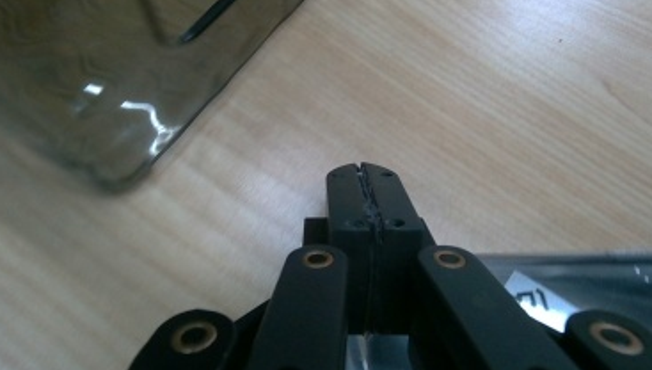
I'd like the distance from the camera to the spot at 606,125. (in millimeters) 133
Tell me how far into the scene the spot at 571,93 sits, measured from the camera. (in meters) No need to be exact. 0.14
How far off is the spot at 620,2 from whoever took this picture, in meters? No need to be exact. 0.16
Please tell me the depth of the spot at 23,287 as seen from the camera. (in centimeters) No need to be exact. 10
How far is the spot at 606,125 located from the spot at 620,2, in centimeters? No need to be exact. 6
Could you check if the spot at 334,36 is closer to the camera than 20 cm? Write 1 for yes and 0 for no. 1
